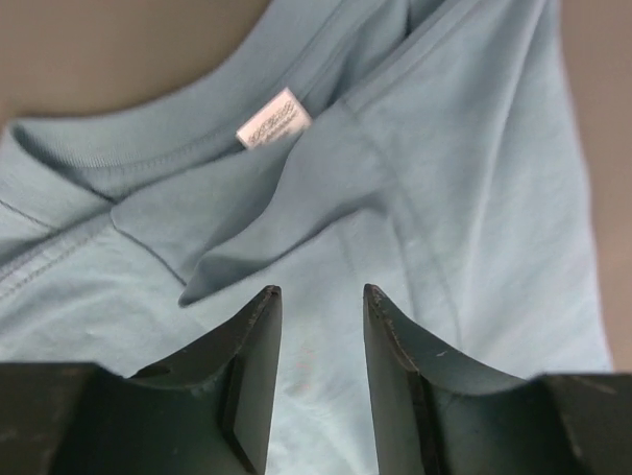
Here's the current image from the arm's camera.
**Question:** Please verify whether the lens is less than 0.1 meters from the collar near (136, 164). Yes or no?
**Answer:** No.

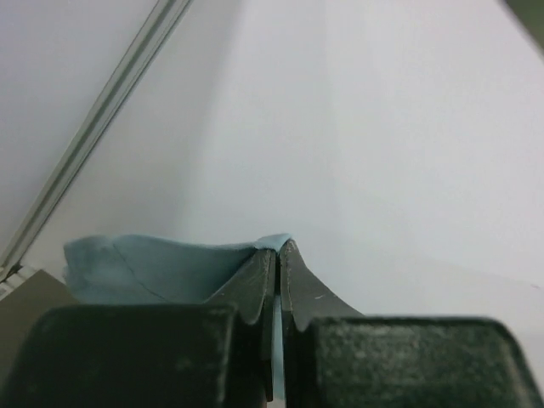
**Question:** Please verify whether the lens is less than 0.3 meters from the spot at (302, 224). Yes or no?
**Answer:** No.

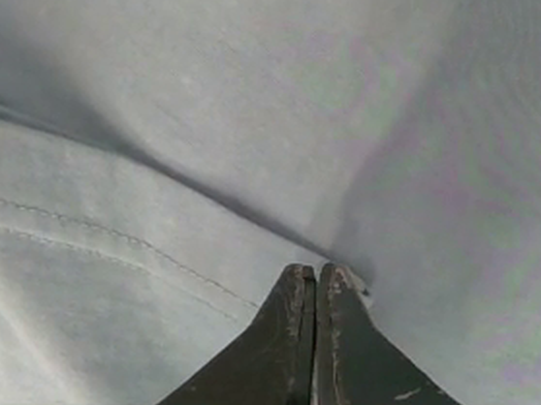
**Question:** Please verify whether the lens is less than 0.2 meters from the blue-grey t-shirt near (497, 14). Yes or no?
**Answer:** Yes.

